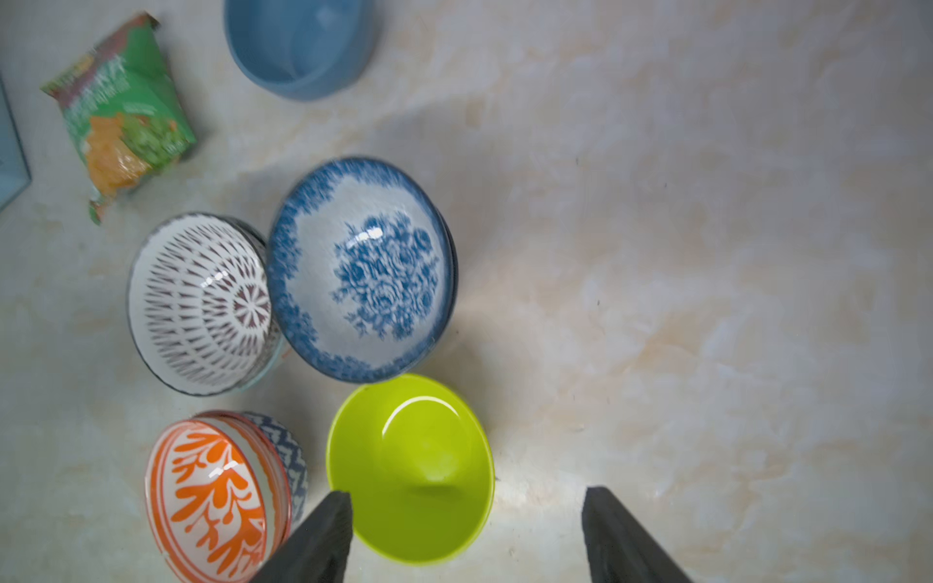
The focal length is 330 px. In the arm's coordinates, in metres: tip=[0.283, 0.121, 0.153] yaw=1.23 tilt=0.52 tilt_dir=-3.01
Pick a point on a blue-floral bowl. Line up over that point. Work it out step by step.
Blue-floral bowl: at (361, 268)
Going straight down, the gripper lands at: (513, 379)
Gap right in the image ≈ -0.102 m
Gap up in the image ≈ 0.072 m
Image right, in the arm's axes = (cos(yaw), sin(yaw)) = (cos(1.23), sin(1.23)) = (0.334, 0.942)
Image up, in the arm's axes = (-sin(yaw), cos(yaw)) = (-0.942, 0.334)
Move = gap right × image right + gap up × image up = -0.102 × (0.334, 0.942) + 0.072 × (-0.942, 0.334) = (-0.102, -0.072) m
New position = tip + move = (0.283, 0.121) + (-0.102, -0.072) = (0.181, 0.049) m
Length of the move = √((-0.102)² + (-0.072)²) = 0.125 m
Lined up before the move (within 0.02 m)? 0.125 ≥ 0.02, so no
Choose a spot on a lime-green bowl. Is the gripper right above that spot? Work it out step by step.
Lime-green bowl: at (409, 456)
Going straight down, the gripper lands at: (513, 379)
Gap right in the image ≈ -0.075 m
Gap up in the image ≈ -0.055 m
Image right, in the arm's axes = (cos(yaw), sin(yaw)) = (cos(1.23), sin(1.23)) = (0.334, 0.942)
Image up, in the arm's axes = (-sin(yaw), cos(yaw)) = (-0.942, 0.334)
Move = gap right × image right + gap up × image up = -0.075 × (0.334, 0.942) + (-0.055) × (-0.942, 0.334) = (0.027, -0.089) m
New position = tip + move = (0.283, 0.121) + (0.027, -0.089) = (0.310, 0.032) m
Length of the move = √(0.027² + (-0.089)²) = 0.093 m
Lined up (within 0.02 m)? 0.093 ≥ 0.02, so no
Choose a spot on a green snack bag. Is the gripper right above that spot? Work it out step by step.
Green snack bag: at (131, 134)
Going straight down, the gripper lands at: (513, 379)
Gap right in the image ≈ -0.314 m
Gap up in the image ≈ 0.179 m
Image right, in the arm's axes = (cos(yaw), sin(yaw)) = (cos(1.23), sin(1.23)) = (0.334, 0.942)
Image up, in the arm's axes = (-sin(yaw), cos(yaw)) = (-0.942, 0.334)
Move = gap right × image right + gap up × image up = -0.314 × (0.334, 0.942) + 0.179 × (-0.942, 0.334) = (-0.273, -0.236) m
New position = tip + move = (0.283, 0.121) + (-0.273, -0.236) = (0.010, -0.115) m
Length of the move = √((-0.273)² + (-0.236)²) = 0.361 m
Lined up (within 0.02 m)? 0.361 ≥ 0.02, so no
